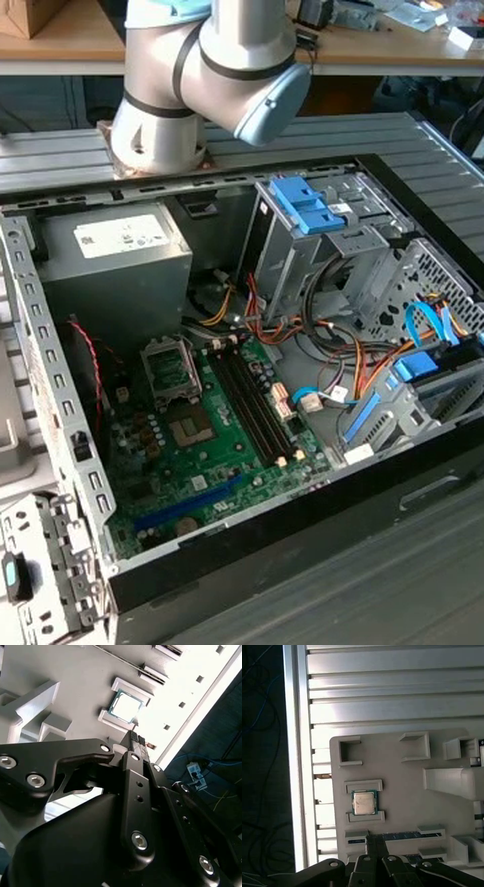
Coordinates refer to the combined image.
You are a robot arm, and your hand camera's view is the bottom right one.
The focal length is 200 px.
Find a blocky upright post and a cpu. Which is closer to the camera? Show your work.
Blocky upright post: at (462, 782), depth ≈ 18.5 cm
Cpu: at (363, 803), depth ≈ 29.5 cm
Comparison: 18.5 < 29.5
Closer to the camera: blocky upright post
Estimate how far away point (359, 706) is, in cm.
31.6
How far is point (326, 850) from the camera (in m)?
0.32
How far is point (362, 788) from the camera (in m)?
0.30
